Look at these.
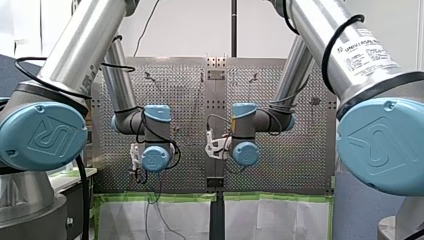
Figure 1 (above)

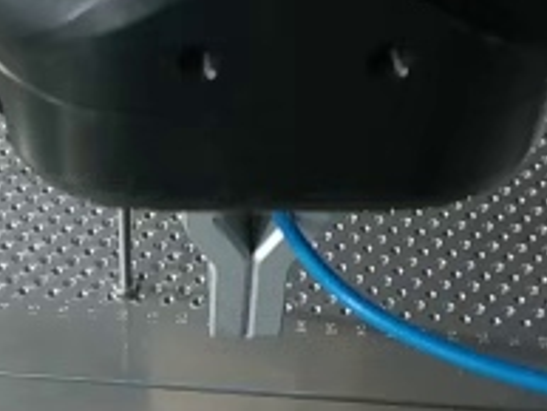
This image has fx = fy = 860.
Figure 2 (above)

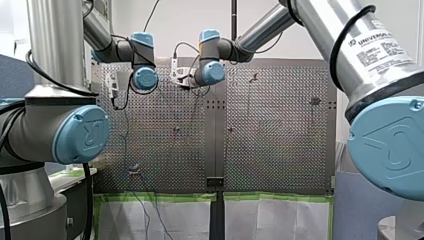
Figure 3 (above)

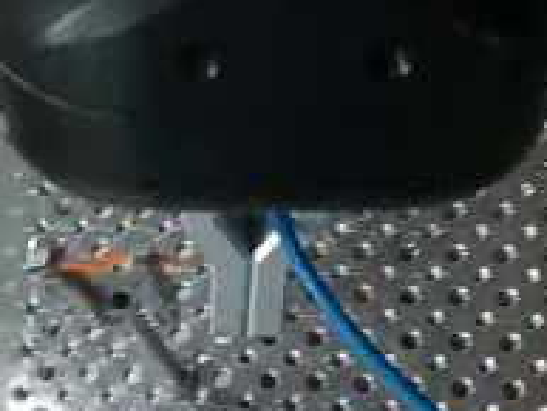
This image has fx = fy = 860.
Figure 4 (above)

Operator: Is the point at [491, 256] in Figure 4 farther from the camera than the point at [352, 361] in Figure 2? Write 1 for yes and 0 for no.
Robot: 0
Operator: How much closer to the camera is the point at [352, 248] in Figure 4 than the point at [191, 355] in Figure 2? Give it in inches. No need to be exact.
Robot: 6
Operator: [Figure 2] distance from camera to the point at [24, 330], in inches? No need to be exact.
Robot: 22
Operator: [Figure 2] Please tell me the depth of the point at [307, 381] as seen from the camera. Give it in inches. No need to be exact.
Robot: 21
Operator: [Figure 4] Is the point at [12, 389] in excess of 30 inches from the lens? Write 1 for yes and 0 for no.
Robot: 0
